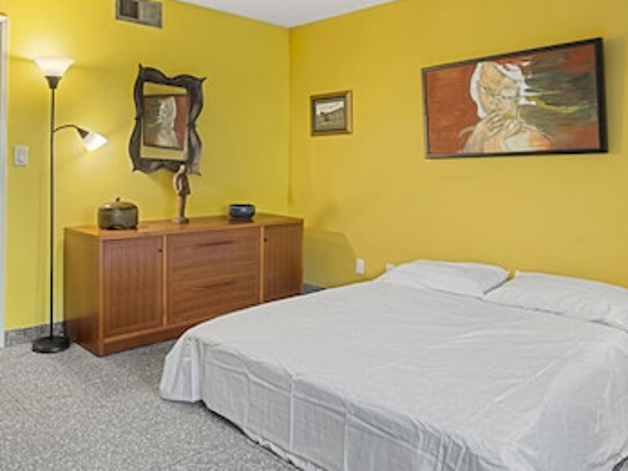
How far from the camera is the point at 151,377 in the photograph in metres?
3.01

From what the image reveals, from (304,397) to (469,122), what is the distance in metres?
2.47

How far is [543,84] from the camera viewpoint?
11.7ft

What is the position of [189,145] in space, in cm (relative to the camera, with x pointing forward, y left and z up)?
(407, 98, 70)

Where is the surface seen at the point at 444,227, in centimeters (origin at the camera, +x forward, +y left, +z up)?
(416, -91, 7)

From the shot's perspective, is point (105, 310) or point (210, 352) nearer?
point (210, 352)

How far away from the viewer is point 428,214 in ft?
13.9

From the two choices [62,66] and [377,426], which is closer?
[377,426]

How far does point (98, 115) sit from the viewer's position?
3.59 m

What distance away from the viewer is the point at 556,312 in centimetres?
319

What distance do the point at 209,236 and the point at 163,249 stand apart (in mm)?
385

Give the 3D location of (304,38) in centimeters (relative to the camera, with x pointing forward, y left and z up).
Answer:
(485, 10, 179)

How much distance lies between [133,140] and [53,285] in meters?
1.18

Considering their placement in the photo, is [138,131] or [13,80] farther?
[138,131]

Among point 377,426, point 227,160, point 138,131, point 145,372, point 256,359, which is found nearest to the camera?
point 377,426

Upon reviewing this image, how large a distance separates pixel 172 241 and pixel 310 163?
1.79 meters

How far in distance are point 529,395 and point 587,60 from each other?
86.6 inches

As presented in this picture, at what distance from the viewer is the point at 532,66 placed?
3592mm

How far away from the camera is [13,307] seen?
130 inches

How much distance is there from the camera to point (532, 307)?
327 cm

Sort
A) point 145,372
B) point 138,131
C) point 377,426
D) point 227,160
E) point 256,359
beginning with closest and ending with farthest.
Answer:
point 377,426 < point 256,359 < point 145,372 < point 138,131 < point 227,160

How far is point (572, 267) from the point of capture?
3644 mm

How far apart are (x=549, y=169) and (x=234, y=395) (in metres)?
2.44
